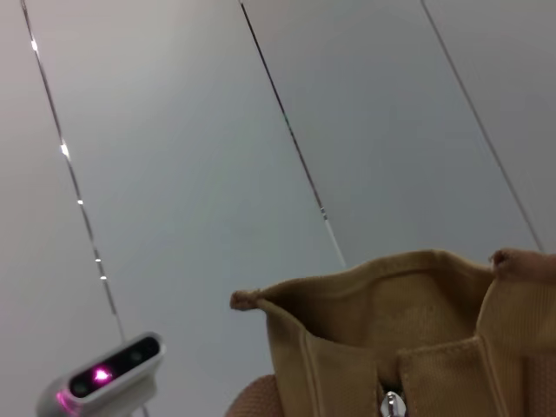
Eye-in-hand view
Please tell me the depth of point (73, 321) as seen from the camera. I'd estimate 75.8 cm.
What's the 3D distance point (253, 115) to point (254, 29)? Roughly 18.1 cm.
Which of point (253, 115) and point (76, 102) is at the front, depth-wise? Point (76, 102) is nearer.
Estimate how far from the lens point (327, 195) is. Roughly 98.1 cm from the viewpoint.
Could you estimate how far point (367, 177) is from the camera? 86.8 cm from the camera.
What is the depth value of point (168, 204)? It's 87.9 cm away.
